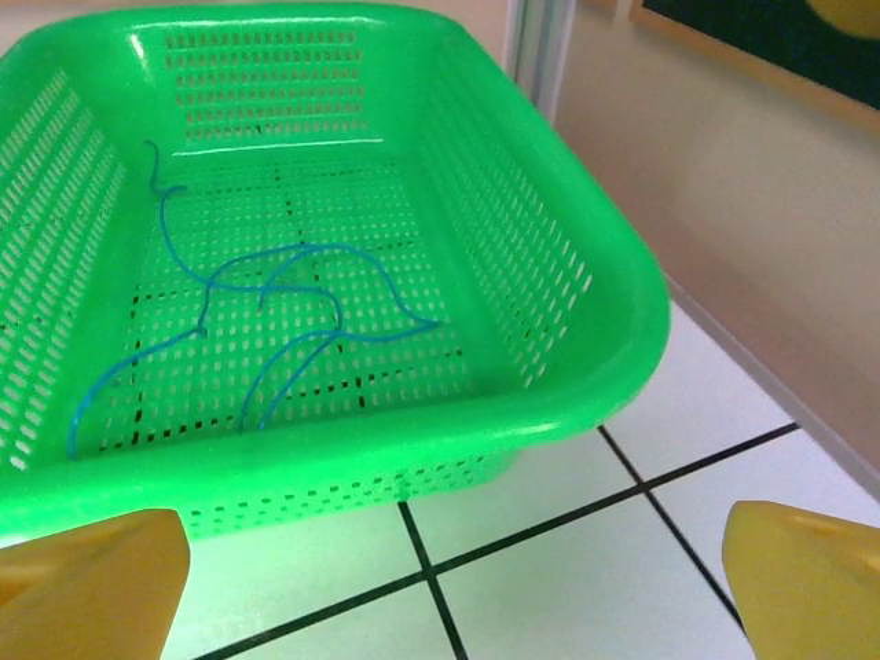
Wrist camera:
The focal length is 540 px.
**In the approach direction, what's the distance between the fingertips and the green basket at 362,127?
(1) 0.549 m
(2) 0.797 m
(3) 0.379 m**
3

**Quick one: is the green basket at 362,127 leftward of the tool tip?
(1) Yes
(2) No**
1

